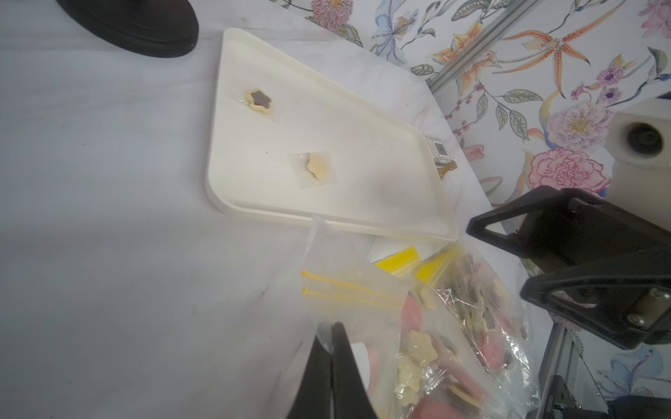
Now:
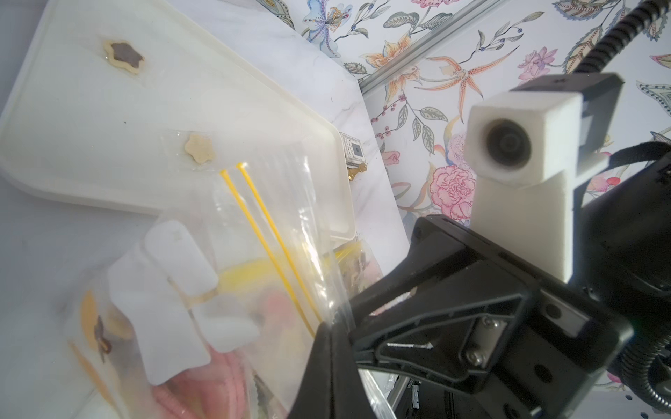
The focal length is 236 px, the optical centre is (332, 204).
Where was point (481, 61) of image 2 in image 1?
[580, 22]
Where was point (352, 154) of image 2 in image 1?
[437, 154]
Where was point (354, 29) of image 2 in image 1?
[421, 32]
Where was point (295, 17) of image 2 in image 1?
[364, 37]
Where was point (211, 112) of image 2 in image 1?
[320, 134]
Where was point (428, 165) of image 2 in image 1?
[523, 153]
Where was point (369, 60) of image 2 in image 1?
[437, 58]
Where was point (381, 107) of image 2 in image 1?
[454, 102]
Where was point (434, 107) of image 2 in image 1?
[521, 88]
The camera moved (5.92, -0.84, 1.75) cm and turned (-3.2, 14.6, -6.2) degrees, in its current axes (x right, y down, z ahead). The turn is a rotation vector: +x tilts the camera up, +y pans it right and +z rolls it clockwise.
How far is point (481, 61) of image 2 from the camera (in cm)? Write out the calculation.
In image 1: (580, 22)
Lens distortion: small, but non-square pixels can throw off triangulation
Depth ≈ 64.3 cm
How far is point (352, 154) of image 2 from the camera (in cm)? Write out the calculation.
In image 1: (437, 154)
Lens distortion: small
With the camera's turn undone = (437, 154) rotated by (3.2, -14.6, 6.2) degrees = (377, 152)
Disparity in x = 377 - 352 = 25 px
Pixels from centre = 377 - 332 = 45 px
Depth = (focal length * move right - pixels from centre * move ahead) / disparity = (236 * 5.92 - 45 * 1.75) / 25 = (1397.12 - 78.75) / 25 = 1318.37 / 25 = 52.7 cm
